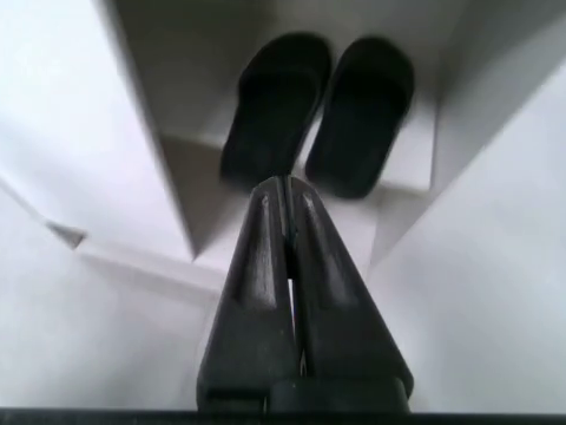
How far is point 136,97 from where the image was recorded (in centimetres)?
26.4

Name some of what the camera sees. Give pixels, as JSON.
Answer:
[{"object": "black slippers", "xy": [350, 124]}]

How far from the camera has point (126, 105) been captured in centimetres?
26.9

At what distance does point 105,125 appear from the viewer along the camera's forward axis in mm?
294

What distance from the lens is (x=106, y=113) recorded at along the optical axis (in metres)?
0.281

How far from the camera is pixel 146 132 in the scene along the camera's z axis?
0.295 meters

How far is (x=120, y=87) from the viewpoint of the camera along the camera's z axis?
10.03 inches

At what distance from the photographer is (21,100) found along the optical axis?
0.940ft

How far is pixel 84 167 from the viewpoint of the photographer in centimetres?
35.6
